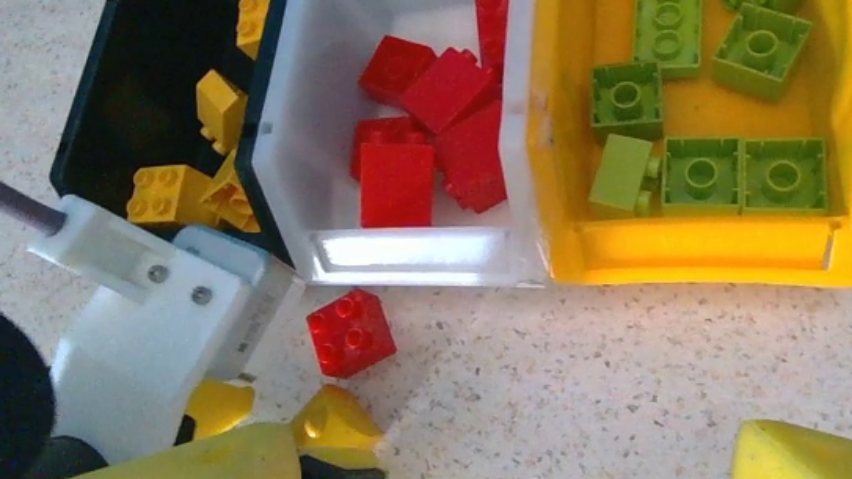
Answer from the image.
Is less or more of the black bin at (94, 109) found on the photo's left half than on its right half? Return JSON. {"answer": "more"}
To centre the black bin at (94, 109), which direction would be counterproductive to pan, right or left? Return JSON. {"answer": "right"}
